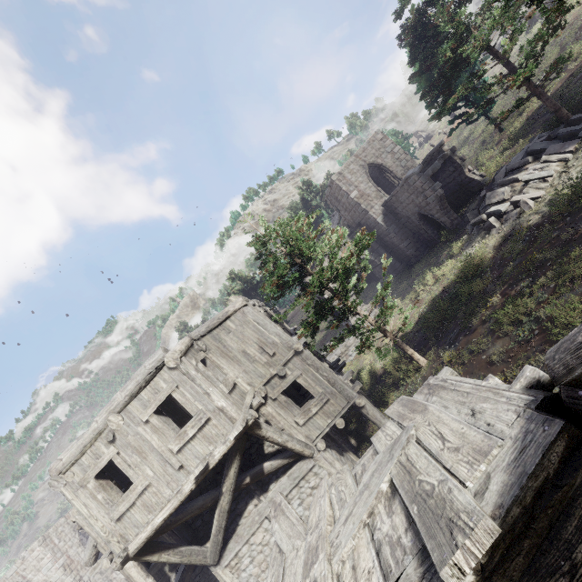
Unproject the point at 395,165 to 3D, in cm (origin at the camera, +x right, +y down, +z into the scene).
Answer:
(862, -1042, 2408)

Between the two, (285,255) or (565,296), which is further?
(285,255)

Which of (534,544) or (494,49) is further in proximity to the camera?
(494,49)

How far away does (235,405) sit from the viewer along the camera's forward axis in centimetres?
819

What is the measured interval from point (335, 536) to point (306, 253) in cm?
946

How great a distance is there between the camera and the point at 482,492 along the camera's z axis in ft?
7.52

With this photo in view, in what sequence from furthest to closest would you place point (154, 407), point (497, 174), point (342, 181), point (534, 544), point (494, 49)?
point (342, 181)
point (497, 174)
point (494, 49)
point (154, 407)
point (534, 544)

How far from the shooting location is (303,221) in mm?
12773

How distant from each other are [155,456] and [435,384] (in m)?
7.53

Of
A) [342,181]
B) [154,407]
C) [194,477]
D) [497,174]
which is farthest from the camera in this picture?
[342,181]

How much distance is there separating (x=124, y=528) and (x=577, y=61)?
32.1 meters

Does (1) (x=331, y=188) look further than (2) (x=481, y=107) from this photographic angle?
Yes

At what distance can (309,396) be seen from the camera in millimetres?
14492

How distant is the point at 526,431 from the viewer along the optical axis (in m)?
2.33

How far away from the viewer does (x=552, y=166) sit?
41.9 feet

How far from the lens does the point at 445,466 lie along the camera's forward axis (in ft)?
9.21

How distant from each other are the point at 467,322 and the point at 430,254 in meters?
11.6

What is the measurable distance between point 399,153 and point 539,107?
29.1ft

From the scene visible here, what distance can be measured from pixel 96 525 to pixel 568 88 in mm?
29147

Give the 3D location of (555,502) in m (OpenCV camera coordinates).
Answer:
(1.89, 1.52, 2.09)

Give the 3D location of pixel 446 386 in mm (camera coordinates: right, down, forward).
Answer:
(2223, 1362, 4172)

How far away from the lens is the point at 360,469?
14.6ft

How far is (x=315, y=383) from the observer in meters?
10.4
